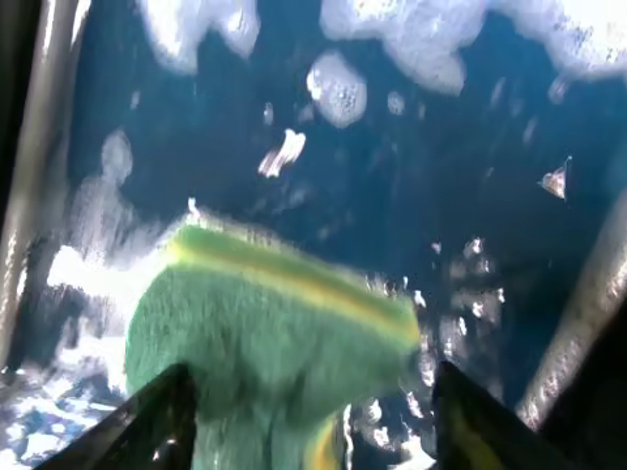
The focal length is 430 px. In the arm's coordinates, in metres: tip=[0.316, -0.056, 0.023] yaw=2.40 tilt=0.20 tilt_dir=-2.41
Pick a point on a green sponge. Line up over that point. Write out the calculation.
Green sponge: at (263, 332)
Spot straight below the gripper: (310, 369)
Offset right in the picture ≈ -0.011 m
Offset up in the picture ≈ 0.009 m
Picture right, in the arm's axes = (cos(yaw), sin(yaw)) = (cos(2.40), sin(2.40)) = (-0.737, 0.675)
Picture up, in the arm's axes = (-sin(yaw), cos(yaw)) = (-0.675, -0.737)
Move = offset right · picture right + offset up · picture up = -0.011 · (-0.737, 0.675) + 0.009 · (-0.675, -0.737) = (0.002, -0.014) m
Goal = tip + move = (0.316, -0.056) + (0.002, -0.014) = (0.318, -0.070) m
Distance to move = √(0.002² + (-0.014)²) = 0.014 m
Lined up already (within 0.02 m)? 0.014 < 0.02, so yes
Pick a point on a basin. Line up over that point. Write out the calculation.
Basin: at (20, 248)
Spot straight below the gripper: (310, 369)
Offset right in the picture ≈ -0.081 m
Offset up in the picture ≈ 0.022 m
Picture right, in the arm's axes = (cos(yaw), sin(yaw)) = (cos(2.40), sin(2.40)) = (-0.737, 0.675)
Picture up, in the arm's axes = (-sin(yaw), cos(yaw)) = (-0.675, -0.737)
Move = offset right · picture right + offset up · picture up = -0.081 · (-0.737, 0.675) + 0.022 · (-0.675, -0.737) = (0.045, -0.071) m
Goal = tip + move = (0.316, -0.056) + (0.045, -0.071) = (0.361, -0.127) m
Distance to move = √(0.045² + (-0.071)²) = 0.084 m
Lined up already (within 0.02 m)? 0.084 ≥ 0.02, so no
